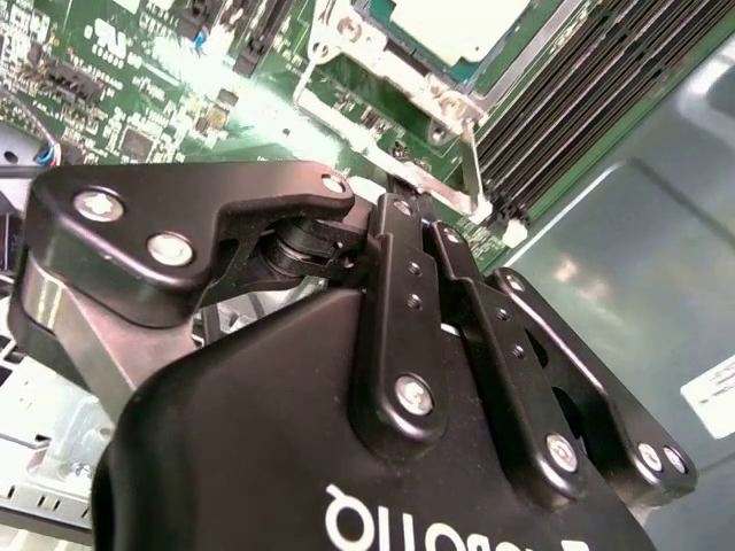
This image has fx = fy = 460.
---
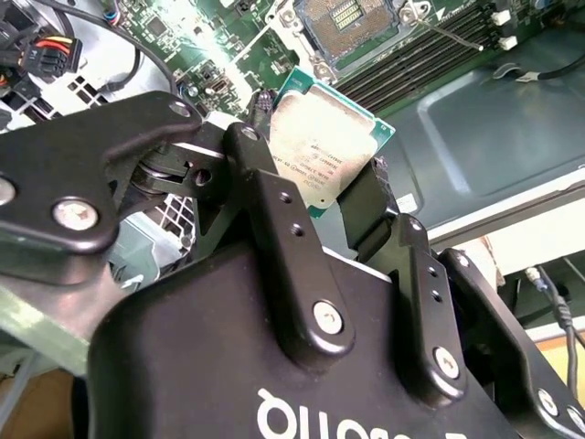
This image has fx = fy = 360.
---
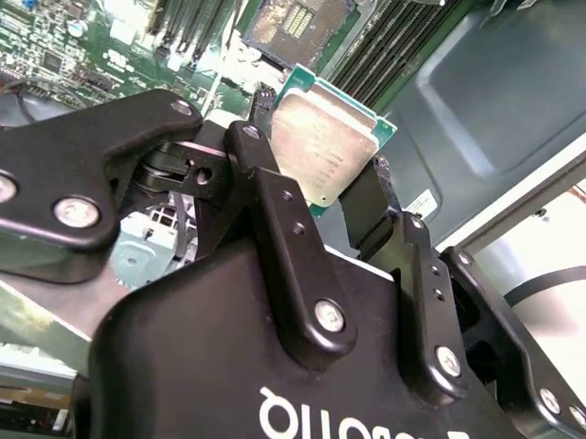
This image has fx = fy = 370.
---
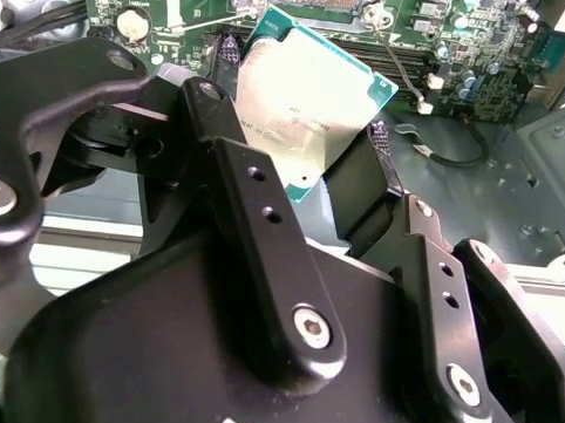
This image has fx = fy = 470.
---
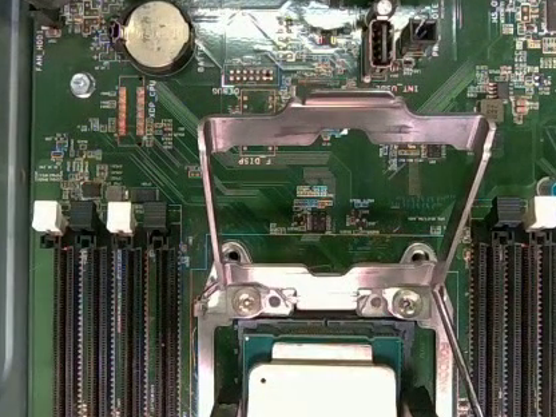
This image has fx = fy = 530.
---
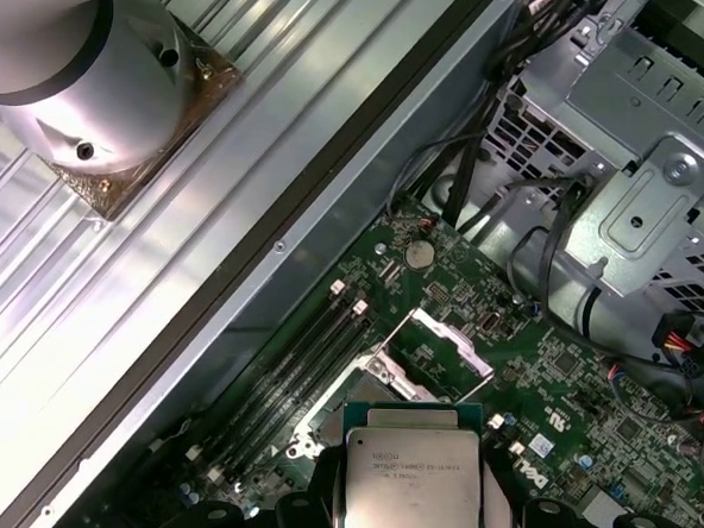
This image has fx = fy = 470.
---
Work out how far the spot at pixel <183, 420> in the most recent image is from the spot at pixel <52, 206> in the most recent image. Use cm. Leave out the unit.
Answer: 21.1
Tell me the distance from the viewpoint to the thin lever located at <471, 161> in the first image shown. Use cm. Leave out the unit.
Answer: 18.2
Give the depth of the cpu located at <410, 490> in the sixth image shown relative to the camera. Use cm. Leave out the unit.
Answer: 14.3
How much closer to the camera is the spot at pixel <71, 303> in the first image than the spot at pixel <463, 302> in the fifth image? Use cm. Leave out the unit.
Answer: 8.8
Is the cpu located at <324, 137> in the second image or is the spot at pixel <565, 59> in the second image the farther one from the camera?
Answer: spot at pixel <565, 59> in the second image
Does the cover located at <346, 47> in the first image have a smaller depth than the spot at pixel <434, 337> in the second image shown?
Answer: no
